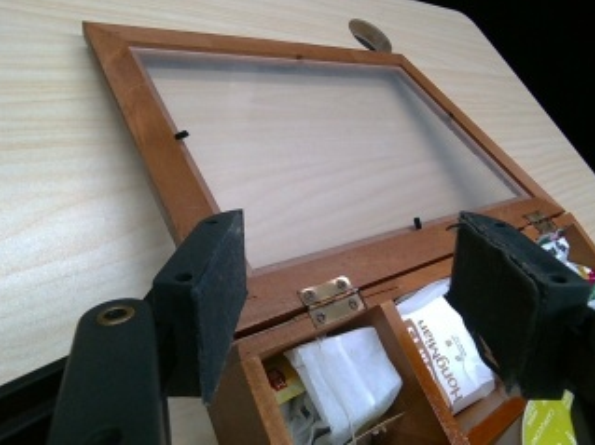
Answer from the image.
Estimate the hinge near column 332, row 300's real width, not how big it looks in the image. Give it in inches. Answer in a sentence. Width-wise, the hinge near column 332, row 300 comes in at 0.6 in.
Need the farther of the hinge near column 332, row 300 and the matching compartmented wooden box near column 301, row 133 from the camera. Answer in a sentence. Ranking the hinge near column 332, row 300 and the matching compartmented wooden box near column 301, row 133 by depth, the farther comes out as the matching compartmented wooden box.
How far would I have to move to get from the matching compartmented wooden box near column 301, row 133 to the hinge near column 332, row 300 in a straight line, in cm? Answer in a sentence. A straight line from the matching compartmented wooden box near column 301, row 133 to the hinge near column 332, row 300 would be 14.8 cm long.
